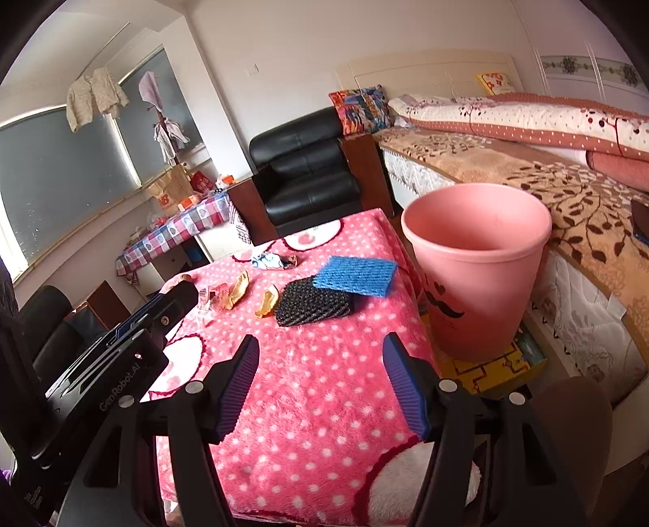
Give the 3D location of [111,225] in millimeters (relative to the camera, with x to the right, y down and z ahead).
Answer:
(-1874, -445, 1596)

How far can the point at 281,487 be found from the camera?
13.3cm

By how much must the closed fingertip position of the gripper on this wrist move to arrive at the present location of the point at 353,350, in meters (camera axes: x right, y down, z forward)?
(0.028, 0.035, 0.100)

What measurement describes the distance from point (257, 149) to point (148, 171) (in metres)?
1.286

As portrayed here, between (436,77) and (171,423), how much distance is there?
7.557 ft

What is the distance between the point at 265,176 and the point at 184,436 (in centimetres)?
167.8

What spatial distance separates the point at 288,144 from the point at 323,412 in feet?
6.133

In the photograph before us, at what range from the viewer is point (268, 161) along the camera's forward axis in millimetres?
1751

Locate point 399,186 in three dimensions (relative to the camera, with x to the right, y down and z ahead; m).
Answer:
(0.401, -0.461, 1.203)

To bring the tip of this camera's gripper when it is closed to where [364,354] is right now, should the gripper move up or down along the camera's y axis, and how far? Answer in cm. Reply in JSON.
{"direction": "down", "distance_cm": 3.6}

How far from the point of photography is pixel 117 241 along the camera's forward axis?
65.00 inches

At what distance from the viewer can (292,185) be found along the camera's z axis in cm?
154.0

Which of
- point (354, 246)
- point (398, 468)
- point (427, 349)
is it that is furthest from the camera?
point (354, 246)

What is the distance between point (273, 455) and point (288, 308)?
0.174 metres

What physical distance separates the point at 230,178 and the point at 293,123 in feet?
2.099

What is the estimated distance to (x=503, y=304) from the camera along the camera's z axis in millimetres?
257

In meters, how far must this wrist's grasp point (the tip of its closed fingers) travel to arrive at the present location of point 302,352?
0.133

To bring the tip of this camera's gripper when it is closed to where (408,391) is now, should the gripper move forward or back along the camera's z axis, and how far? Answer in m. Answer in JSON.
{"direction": "back", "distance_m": 0.049}

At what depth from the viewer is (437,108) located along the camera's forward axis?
35.97 inches

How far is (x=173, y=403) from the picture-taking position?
0.062m

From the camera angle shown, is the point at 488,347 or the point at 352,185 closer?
the point at 488,347

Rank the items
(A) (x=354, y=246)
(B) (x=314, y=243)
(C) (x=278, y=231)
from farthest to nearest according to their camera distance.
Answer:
(C) (x=278, y=231)
(B) (x=314, y=243)
(A) (x=354, y=246)

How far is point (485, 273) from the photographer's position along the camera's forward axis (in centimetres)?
23.2

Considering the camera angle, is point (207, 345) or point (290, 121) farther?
point (290, 121)

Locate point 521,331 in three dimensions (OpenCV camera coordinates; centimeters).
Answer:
(36.8, 10.5, 34.7)

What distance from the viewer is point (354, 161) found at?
127.6cm

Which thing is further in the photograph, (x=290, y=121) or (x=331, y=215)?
(x=290, y=121)
